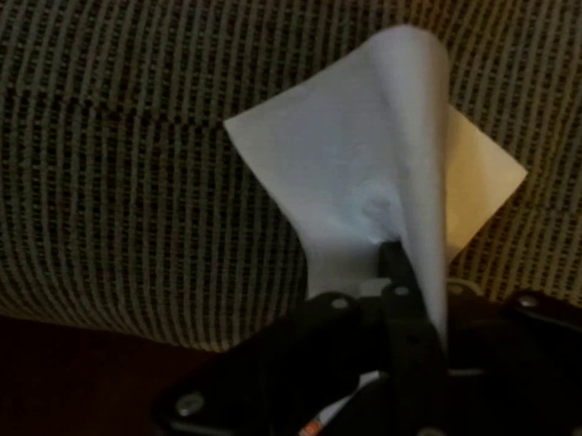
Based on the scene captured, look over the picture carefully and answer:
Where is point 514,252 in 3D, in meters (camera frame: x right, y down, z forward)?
(0.086, 0.013, 0.165)

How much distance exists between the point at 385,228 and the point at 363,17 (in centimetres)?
7.9

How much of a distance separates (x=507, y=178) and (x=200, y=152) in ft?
0.370

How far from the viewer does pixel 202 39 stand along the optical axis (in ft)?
0.531

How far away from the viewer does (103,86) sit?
159 mm

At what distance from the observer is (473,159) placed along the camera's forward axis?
0.159 metres

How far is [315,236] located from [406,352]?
7.7cm

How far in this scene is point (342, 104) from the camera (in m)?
0.151

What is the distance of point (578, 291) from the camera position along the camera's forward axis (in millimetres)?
167

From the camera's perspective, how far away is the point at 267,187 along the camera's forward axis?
0.531 ft

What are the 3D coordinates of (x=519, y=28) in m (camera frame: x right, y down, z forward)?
(0.087, -0.072, 0.164)

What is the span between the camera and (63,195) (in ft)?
0.545

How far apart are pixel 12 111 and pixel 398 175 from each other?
0.133 m

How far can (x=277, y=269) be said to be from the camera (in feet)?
0.574

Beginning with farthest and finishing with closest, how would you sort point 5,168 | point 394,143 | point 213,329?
point 213,329, point 5,168, point 394,143

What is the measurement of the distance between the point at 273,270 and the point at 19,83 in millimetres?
109

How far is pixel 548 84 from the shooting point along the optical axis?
161 mm

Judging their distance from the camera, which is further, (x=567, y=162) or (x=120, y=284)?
(x=120, y=284)

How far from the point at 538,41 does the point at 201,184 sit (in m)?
0.137

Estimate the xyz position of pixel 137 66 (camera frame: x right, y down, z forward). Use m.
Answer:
(-0.053, -0.053, 0.161)

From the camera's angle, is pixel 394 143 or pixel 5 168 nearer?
pixel 394 143

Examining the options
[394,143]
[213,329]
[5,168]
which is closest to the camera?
[394,143]
